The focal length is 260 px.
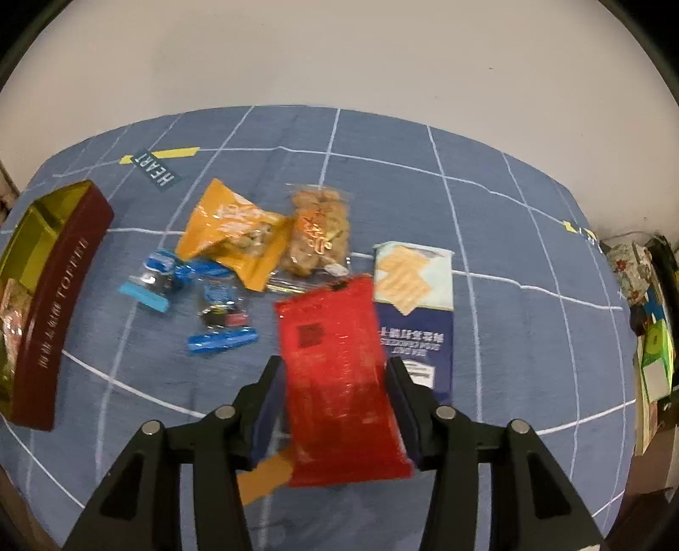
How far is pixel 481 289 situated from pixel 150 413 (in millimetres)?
250

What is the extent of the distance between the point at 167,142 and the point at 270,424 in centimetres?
35.5

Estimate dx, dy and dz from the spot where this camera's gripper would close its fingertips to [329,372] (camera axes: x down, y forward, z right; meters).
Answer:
(-0.002, -0.019, -0.004)

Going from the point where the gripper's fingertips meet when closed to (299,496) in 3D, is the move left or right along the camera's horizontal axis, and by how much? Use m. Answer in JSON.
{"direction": "left", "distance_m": 0.020}

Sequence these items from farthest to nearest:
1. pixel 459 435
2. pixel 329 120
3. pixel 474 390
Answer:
pixel 329 120 → pixel 474 390 → pixel 459 435

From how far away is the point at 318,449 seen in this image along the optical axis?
0.099 m

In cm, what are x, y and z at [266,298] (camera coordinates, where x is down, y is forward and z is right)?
(0.3, 16.3, -4.4)

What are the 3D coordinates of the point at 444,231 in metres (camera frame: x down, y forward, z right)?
(-0.053, 0.205, 0.094)

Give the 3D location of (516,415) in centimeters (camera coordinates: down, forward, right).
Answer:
(8.7, 13.7, 12.9)

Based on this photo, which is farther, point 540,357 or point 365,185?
point 365,185

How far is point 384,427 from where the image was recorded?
9.9cm

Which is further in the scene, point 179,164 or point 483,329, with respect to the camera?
point 179,164

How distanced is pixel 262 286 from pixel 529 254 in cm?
24.7

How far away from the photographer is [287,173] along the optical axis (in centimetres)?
22.0

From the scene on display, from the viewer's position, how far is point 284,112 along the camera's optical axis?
282mm

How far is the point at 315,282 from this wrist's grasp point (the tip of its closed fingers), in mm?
58

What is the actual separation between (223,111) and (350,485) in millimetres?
439

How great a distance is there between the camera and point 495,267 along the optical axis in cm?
19.3

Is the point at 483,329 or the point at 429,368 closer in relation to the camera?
the point at 429,368

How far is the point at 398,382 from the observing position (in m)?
0.094

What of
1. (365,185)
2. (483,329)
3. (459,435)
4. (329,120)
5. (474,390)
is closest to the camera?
(459,435)

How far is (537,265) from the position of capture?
20.2 cm

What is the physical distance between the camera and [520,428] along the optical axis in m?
0.060

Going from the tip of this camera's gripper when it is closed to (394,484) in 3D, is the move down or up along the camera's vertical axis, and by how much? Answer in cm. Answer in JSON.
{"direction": "down", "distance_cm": 7.3}

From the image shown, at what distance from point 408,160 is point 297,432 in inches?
10.63

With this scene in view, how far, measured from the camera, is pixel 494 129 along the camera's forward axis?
272 millimetres

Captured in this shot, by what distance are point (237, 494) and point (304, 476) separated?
57mm
